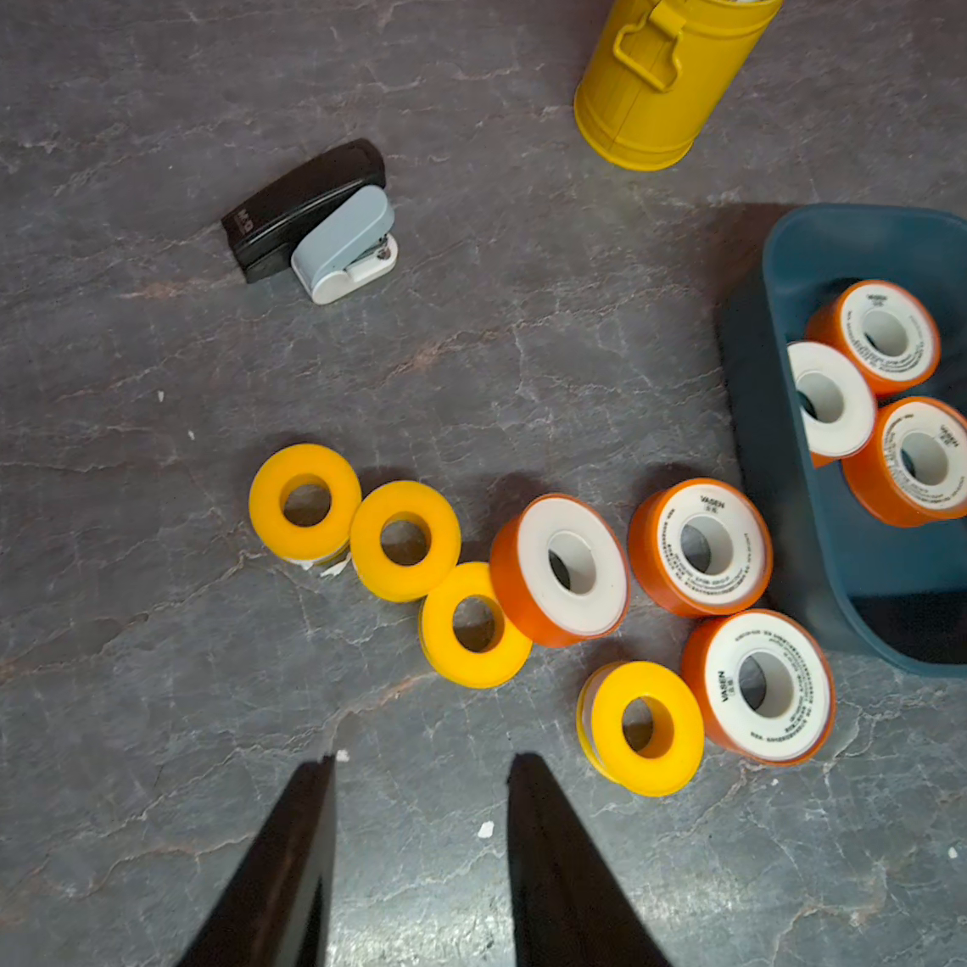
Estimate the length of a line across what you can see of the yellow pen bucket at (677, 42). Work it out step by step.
Physical size ~ 8.3 cm
Edges: (615, 0), (733, 78)
Size in the image = sqrt((733 - 615)**2 + (78 - 0)**2) = 141 px
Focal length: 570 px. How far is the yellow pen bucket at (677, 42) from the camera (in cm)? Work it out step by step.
Distance from the camera = focal length * physical size / size in the image = 570 * 8.3 / 141 = 33.6 cm
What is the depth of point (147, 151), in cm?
37.4
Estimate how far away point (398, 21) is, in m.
0.425
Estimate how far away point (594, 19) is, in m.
0.446
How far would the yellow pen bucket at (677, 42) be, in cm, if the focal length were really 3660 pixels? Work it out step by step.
Distance from the camera = focal length * physical size / size in the image = 3660 * 8.3 / 141 = 215.4 cm
